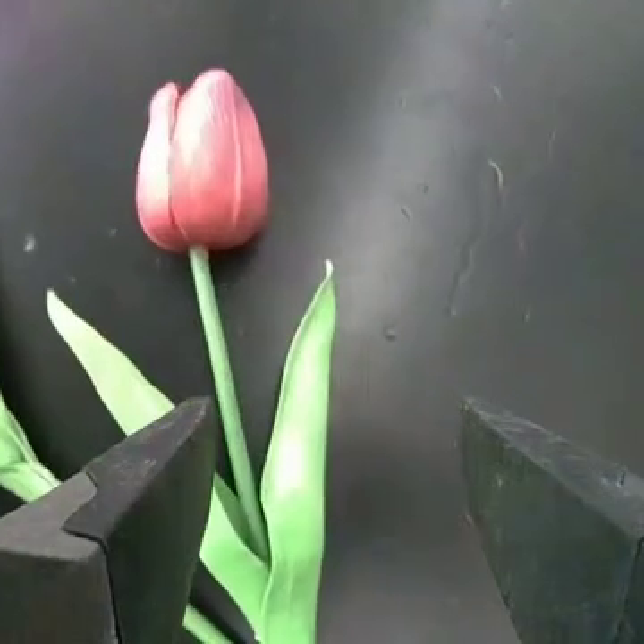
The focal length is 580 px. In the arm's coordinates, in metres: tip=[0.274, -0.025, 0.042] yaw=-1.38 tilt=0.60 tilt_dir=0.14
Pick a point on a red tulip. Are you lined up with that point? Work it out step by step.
Red tulip: at (201, 163)
Going straight down, the gripper lands at: (323, 441)
Gap right in the image ≈ -0.032 m
Gap up in the image ≈ 0.067 m
Image right, in the arm's axes = (cos(yaw), sin(yaw)) = (cos(-1.38), sin(-1.38)) = (0.190, -0.982)
Image up, in the arm's axes = (-sin(yaw), cos(yaw)) = (0.982, 0.190)
Move = gap right × image right + gap up × image up = -0.032 × (0.190, -0.982) + 0.067 × (0.982, 0.190) = (0.060, 0.044) m
New position = tip + move = (0.274, -0.025) + (0.060, 0.044) = (0.334, 0.019) m
Distance to move = √(0.060² + 0.044²) = 0.074 m
Lined up (within 0.02 m)? 0.074 ≥ 0.02, so no
